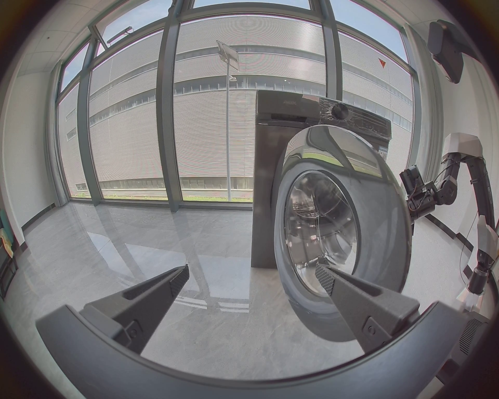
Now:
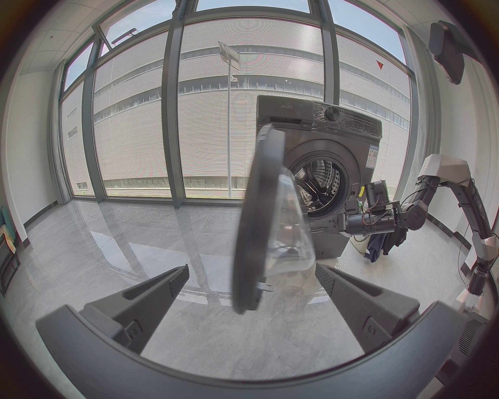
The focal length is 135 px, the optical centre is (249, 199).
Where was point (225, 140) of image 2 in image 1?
[224, 141]
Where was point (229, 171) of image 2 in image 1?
[228, 172]
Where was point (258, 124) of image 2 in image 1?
[259, 123]
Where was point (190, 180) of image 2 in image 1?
[189, 180]
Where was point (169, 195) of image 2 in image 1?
[166, 198]
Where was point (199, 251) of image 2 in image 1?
[196, 258]
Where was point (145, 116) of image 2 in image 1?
[144, 117]
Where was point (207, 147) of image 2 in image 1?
[205, 148]
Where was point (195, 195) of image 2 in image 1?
[193, 196]
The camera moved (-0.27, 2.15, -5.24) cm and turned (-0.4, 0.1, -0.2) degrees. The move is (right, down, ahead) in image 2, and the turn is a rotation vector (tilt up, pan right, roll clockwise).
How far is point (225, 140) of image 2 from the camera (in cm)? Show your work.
Same point in image 1: (224, 141)
Lens distortion: small
Corrected for the turn = (224, 141) rotated by (0.4, -0.1, 0.2) degrees = (224, 140)
Parallax in x = 224 - 225 = -1 px, too small to triangulate
Depth by eye ≈ 120.0 cm
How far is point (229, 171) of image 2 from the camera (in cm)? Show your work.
Same point in image 1: (228, 172)
Lens distortion: small
Corrected for the turn = (228, 172) rotated by (0.4, -0.1, 0.2) degrees = (228, 171)
Parallax in x = 228 - 229 = -1 px, too small to triangulate
Depth by eye ≈ 133.4 cm
